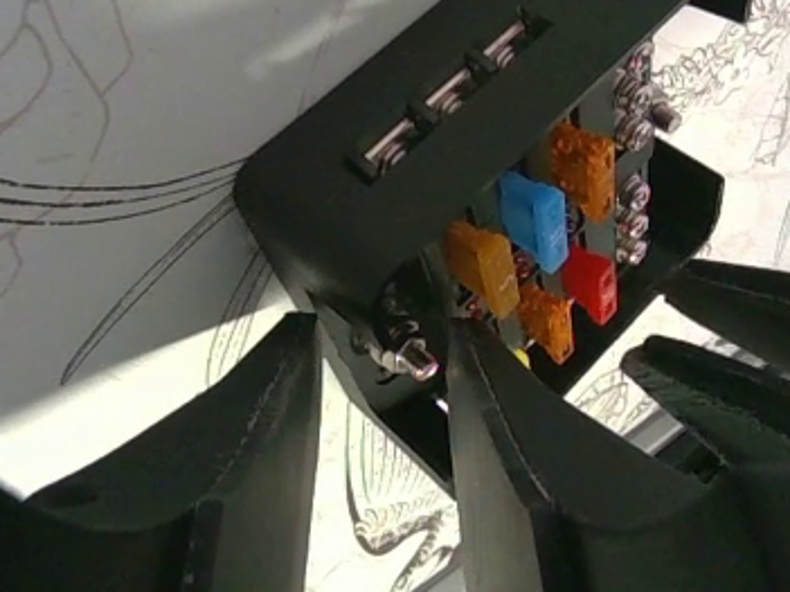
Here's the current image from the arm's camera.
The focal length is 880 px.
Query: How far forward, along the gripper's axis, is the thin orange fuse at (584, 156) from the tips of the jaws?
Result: Approx. 0.017 meters.
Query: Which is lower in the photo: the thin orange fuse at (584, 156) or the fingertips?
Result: In the photo, the fingertips appear lower than the thin orange fuse at (584, 156).
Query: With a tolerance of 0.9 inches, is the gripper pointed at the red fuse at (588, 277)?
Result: No
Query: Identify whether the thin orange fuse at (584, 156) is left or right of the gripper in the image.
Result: The thin orange fuse at (584, 156)? right.
